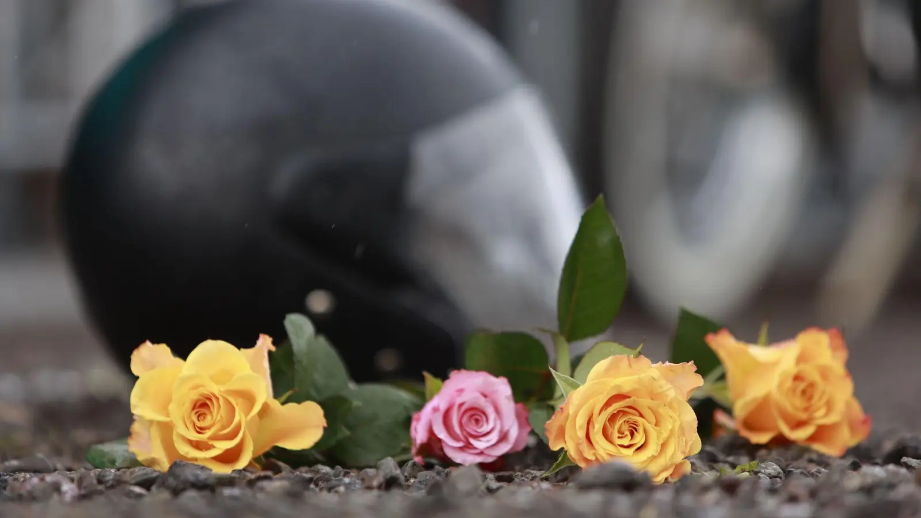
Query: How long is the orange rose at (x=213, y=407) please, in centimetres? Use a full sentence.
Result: Physically, the orange rose at (x=213, y=407) is about 6.0cm in length.
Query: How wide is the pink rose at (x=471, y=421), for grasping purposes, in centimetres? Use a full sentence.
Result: The estimated width of the pink rose at (x=471, y=421) is 3.8cm.
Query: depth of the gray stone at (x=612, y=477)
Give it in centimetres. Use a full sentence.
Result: The camera is separated from the gray stone at (x=612, y=477) by 50.4cm.
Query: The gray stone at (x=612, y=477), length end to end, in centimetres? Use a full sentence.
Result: The longest visible dimension of the gray stone at (x=612, y=477) is 2.2cm.
